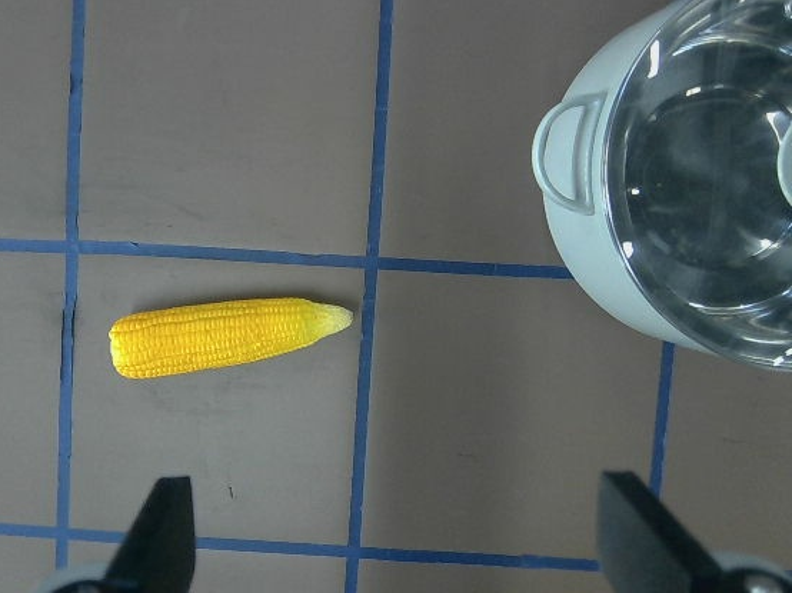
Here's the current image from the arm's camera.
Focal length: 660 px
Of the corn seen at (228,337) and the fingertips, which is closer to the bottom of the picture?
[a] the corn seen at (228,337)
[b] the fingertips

b

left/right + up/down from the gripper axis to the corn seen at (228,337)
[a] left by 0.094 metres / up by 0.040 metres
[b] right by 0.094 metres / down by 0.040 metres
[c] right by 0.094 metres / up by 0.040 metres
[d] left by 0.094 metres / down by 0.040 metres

d

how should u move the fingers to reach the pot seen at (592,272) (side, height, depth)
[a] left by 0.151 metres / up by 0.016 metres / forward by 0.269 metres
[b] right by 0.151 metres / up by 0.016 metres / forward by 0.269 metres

b

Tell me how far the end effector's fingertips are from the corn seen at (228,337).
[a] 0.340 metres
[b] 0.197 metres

a

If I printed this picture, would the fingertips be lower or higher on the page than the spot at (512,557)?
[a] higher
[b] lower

a

